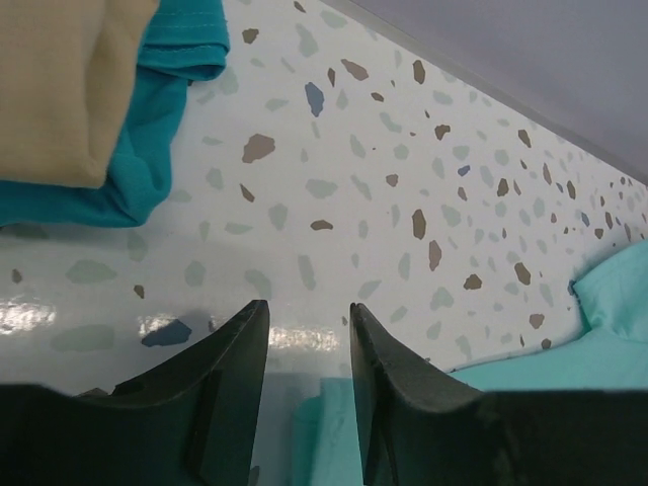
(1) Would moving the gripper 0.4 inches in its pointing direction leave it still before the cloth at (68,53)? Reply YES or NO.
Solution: YES
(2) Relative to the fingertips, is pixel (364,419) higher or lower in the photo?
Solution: lower
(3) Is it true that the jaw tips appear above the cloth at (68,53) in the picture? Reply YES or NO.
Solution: NO
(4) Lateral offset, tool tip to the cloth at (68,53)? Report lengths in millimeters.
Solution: 59 millimeters left
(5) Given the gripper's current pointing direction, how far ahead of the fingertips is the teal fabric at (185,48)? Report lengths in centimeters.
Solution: 10.3 centimeters
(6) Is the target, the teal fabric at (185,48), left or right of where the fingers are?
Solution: left
